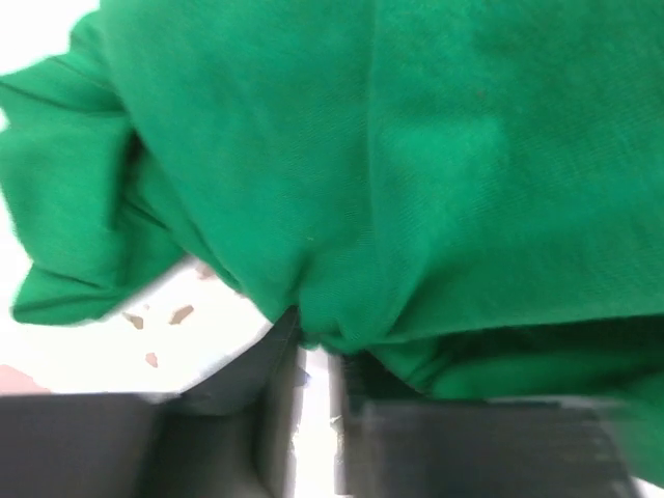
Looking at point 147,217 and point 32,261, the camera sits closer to point 32,261.
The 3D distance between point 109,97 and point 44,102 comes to 3 centimetres.
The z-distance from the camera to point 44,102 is 16 centimetres.
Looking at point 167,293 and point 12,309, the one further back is point 167,293.
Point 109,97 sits 16 centimetres from the camera.
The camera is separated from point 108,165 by 16 centimetres.
